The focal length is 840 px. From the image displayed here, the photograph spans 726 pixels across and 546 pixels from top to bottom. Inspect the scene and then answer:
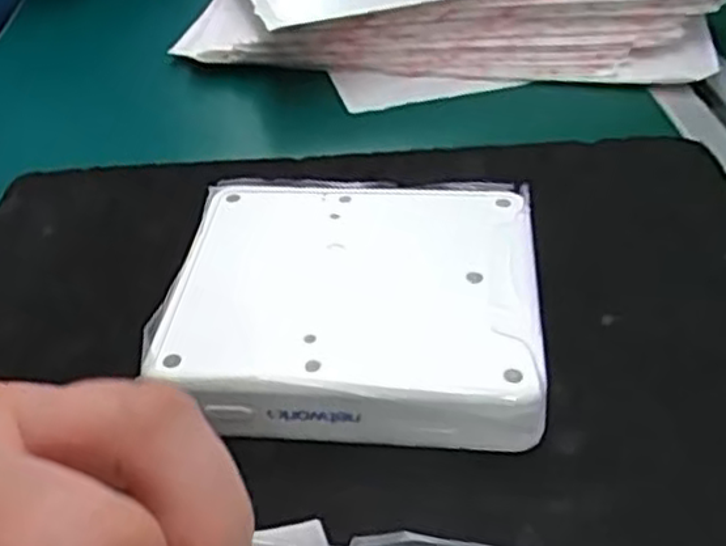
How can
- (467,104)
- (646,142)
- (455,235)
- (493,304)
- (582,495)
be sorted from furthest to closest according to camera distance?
1. (467,104)
2. (646,142)
3. (455,235)
4. (493,304)
5. (582,495)

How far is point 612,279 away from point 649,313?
1.5cm

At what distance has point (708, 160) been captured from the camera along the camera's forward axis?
0.940 ft

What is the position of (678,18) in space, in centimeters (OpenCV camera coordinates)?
(13.4, -10.8, 36.0)

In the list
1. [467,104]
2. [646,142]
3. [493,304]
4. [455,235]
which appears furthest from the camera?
[467,104]

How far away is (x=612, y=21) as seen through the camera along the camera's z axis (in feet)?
1.18

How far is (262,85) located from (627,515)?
0.25 m

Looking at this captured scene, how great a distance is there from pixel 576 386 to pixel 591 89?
180 millimetres

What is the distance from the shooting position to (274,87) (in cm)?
37.2

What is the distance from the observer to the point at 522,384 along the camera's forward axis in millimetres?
190

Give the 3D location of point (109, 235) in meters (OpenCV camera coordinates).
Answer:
(-0.082, -0.012, 0.270)

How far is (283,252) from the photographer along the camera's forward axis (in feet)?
0.78

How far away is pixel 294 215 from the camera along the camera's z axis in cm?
24.6

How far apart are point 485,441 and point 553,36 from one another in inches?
8.88

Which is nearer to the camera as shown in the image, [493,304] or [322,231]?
[493,304]

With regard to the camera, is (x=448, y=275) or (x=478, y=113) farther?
(x=478, y=113)

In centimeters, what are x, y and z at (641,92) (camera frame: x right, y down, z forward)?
(11.4, -7.4, 34.7)

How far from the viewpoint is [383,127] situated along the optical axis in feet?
1.16

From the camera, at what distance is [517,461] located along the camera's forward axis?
0.20 m

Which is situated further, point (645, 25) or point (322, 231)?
point (645, 25)

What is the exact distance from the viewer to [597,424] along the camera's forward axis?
0.662 ft

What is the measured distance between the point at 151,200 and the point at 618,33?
0.696 ft

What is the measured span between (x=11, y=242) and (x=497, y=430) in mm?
177
